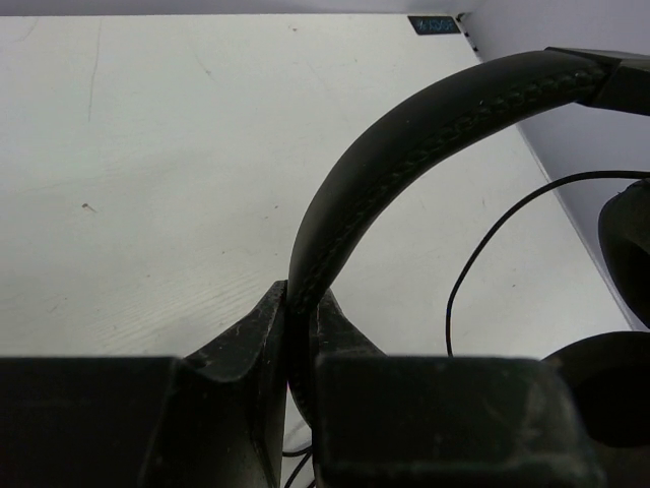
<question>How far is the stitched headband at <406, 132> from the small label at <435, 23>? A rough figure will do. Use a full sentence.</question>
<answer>The stitched headband at <406, 132> and the small label at <435, 23> are 61 cm apart.</answer>
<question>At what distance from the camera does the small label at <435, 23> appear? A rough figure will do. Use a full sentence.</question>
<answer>The small label at <435, 23> lies at roughly 59 cm from the camera.</answer>
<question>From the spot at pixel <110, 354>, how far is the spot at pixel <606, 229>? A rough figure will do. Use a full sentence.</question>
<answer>The distance separating the spot at pixel <110, 354> and the spot at pixel <606, 229> is roughly 29 cm.</answer>
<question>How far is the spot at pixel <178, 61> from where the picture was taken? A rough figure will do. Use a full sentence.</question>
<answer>The spot at pixel <178, 61> is at a depth of 37 cm.</answer>
